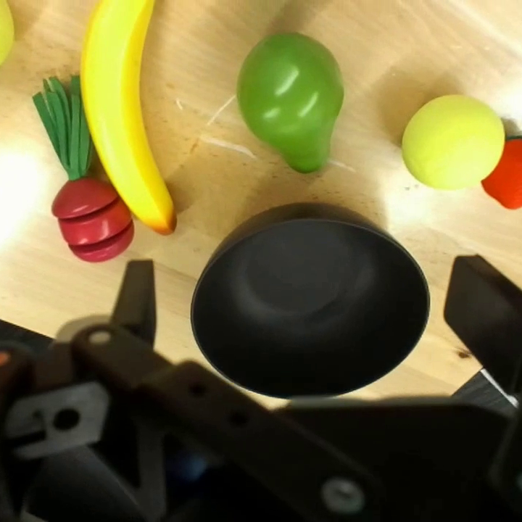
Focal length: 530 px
> Tell me the width of the green pear at (291,94) in the real world. (in m)
0.06 m
> Range to the green pear at (291,94) in m?
0.29 m
> Of the yellow ball at (452,142) and the matte black bowl at (309,312), which one is farther from the camera?
the matte black bowl
